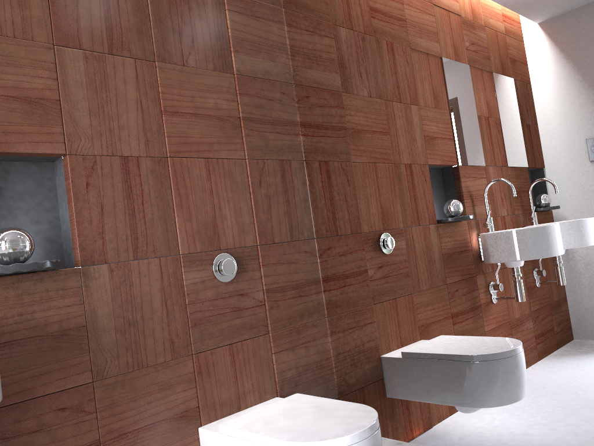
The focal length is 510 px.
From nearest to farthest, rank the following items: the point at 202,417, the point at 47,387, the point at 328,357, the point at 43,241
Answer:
the point at 47,387
the point at 43,241
the point at 202,417
the point at 328,357

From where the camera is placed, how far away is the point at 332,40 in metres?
1.93

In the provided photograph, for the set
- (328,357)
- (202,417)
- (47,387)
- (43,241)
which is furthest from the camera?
(328,357)

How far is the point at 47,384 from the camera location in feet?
4.38

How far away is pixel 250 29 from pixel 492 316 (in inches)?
53.0

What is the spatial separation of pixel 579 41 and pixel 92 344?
1526mm

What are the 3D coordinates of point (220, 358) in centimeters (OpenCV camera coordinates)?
(-25, 44, 169)

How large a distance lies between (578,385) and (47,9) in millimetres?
1804

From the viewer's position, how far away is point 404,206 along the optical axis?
1.75m

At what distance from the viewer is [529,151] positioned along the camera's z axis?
56.5 inches

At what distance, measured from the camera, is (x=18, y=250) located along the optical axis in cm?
128

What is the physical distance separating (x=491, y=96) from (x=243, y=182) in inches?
34.2

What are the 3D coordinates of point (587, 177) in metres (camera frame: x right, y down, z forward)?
(0.75, -0.12, 1.33)

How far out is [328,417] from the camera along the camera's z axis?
146 centimetres

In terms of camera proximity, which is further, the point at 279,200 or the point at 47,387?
the point at 279,200

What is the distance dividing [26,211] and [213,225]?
0.56 metres

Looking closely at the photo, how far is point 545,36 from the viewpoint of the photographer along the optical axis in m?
1.38

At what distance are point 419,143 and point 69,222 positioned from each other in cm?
111

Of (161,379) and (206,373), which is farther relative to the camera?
(206,373)

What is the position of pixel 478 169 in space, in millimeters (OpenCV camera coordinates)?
(545, -161, 1546)

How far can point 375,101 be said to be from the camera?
1807mm

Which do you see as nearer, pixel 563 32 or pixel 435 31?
pixel 563 32

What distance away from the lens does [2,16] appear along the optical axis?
4.54 ft
